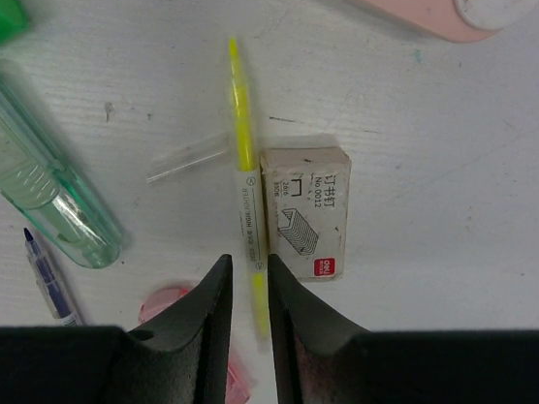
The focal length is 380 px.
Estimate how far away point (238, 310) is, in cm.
18.7
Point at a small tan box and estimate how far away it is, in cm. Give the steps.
Position in the image: (306, 211)
Edge pixels: (303, 136), (315, 280)
Span in pixels = √((315 − 303)² + (280 − 136)²) = 144 px
True span ≈ 5.9 cm
Distance = focal length × true span ÷ span in pixels = 380 × 5.9 ÷ 144 = 15.6 cm
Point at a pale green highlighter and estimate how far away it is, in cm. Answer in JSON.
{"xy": [28, 178], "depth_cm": 13.5}
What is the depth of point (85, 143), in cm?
14.3
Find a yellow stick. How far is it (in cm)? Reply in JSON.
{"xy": [244, 164], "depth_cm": 14.2}
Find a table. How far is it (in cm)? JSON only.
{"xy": [440, 261], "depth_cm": 17.9}
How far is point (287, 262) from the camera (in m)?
0.155
